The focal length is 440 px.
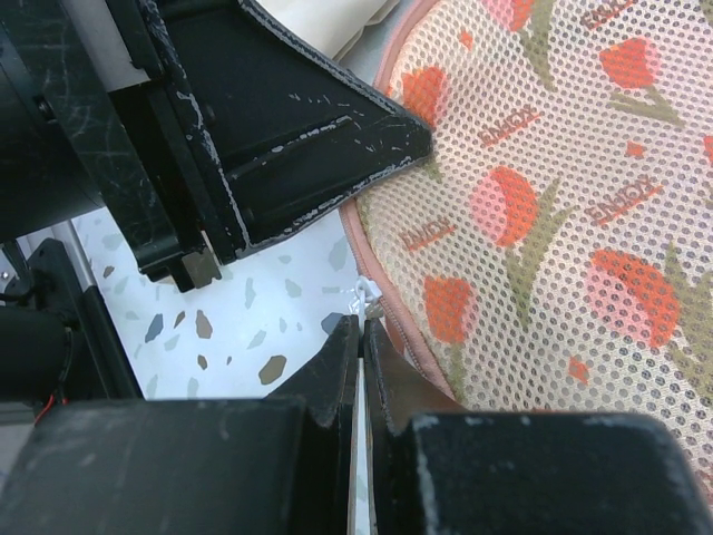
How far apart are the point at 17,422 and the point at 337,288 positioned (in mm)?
292

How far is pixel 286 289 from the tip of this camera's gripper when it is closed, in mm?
109

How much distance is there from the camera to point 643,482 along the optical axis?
0.030 m

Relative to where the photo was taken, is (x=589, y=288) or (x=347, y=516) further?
(x=589, y=288)

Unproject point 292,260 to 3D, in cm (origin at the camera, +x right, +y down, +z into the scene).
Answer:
(-4.2, -0.8, 25.2)

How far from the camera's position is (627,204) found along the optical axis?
0.133 metres

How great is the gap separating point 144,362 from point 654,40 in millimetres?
314

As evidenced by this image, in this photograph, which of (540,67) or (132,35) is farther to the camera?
(540,67)

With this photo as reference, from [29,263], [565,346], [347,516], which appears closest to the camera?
[347,516]

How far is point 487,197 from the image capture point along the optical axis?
14.8cm

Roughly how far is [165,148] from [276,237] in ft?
0.128

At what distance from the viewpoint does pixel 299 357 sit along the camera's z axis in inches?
9.30

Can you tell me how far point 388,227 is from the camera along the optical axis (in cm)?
14.6

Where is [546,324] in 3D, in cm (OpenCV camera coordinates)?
(5.3, 1.5, 12.7)

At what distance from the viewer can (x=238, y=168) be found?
121 millimetres

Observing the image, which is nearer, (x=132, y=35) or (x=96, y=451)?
(x=96, y=451)

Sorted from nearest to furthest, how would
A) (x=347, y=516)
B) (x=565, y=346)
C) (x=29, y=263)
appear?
(x=347, y=516) → (x=565, y=346) → (x=29, y=263)

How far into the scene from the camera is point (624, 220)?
13.2cm

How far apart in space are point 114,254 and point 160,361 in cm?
10.2

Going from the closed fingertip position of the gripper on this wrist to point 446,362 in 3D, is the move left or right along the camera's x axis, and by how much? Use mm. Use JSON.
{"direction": "right", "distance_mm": 25}

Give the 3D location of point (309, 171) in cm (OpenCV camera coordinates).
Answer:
(-1.8, -3.2, 13.7)

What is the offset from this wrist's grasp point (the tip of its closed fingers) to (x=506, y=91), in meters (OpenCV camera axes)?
(0.052, -0.083, 0.007)

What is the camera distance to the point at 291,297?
247 mm

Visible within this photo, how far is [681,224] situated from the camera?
126 mm

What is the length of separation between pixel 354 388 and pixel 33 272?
1.218ft

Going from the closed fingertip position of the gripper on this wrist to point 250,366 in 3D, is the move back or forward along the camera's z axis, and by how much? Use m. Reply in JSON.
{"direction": "forward", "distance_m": 0.100}
